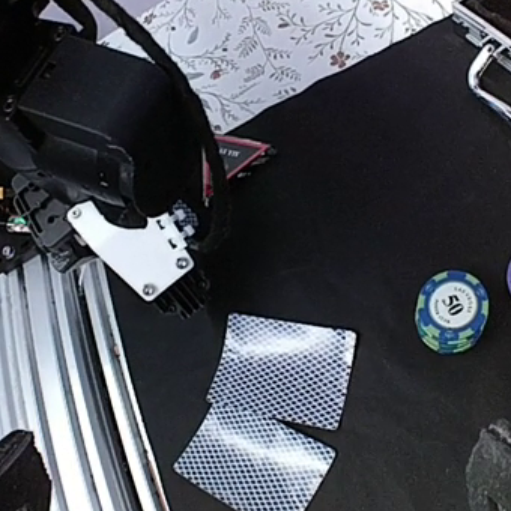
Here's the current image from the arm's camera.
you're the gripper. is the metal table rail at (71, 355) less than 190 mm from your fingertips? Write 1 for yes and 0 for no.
0
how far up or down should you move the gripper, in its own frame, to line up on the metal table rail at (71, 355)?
down by 177 mm
